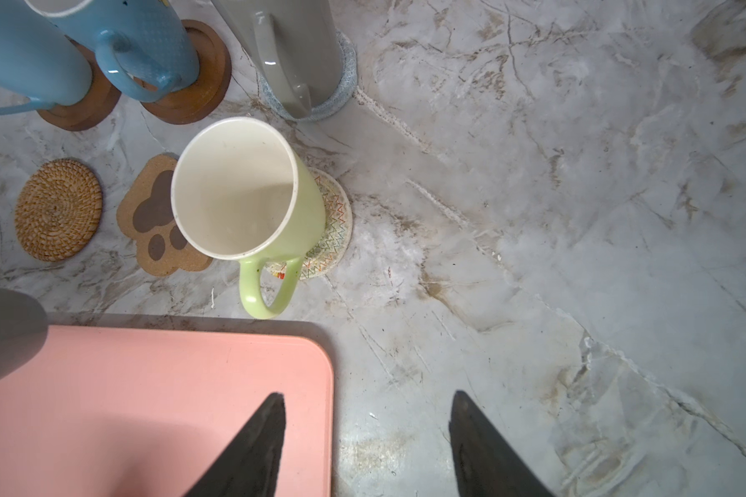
Estimate the straight-line distance from the gripper tips to the paw coaster seen at column 150, row 216. Roughly is fine. -> The distance from the fingertips to the paw coaster seen at column 150, row 216 is 31 cm.
fingertips to the green mug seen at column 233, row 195 under 38 cm? (yes/no) -> Yes.
How far ahead of the fingertips is the rattan coaster seen at column 57, row 210, measured along the gripper's pointing direction? Roughly is fine. -> The rattan coaster seen at column 57, row 210 lies ahead of the gripper tips, along the gripper axis, by 23 cm.
sideways offset the rattan coaster seen at column 57, row 210 vs gripper
Roughly is fine. -> Measured left/right from the fingertips, the rattan coaster seen at column 57, row 210 sits 34 cm to the left.
